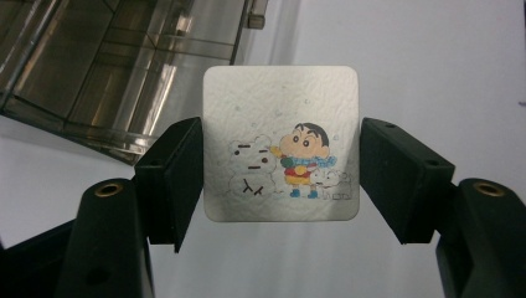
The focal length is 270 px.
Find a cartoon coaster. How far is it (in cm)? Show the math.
Location: (279, 109)
Edge pixels: (281, 66), (281, 220)
Size in the image = 220 - 66 = 154 px
True size ≈ 5.4 cm
Depth = focal length × true size / size in the image = 270 × 5.4 / 154 = 9.5 cm
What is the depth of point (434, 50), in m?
0.215
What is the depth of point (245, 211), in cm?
9.5
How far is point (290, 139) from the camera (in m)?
0.095
